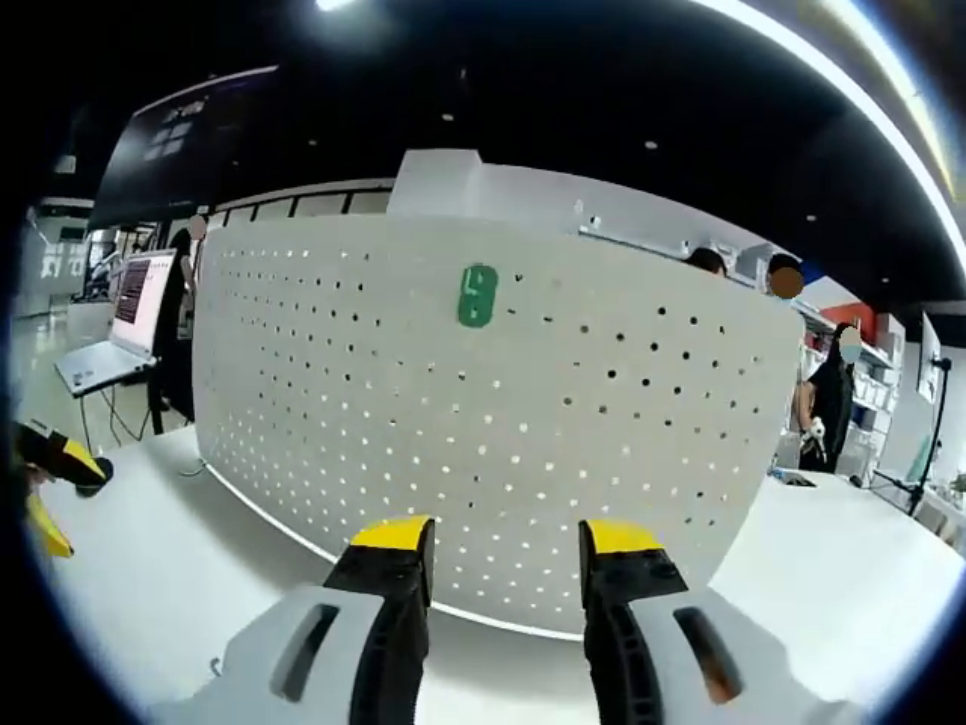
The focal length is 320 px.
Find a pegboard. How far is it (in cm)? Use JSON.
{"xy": [498, 410], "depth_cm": 22.9}
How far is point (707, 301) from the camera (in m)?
0.19
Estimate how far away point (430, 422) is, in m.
0.24
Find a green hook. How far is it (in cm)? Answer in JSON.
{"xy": [477, 295], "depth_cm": 22.1}
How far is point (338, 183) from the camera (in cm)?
322.9
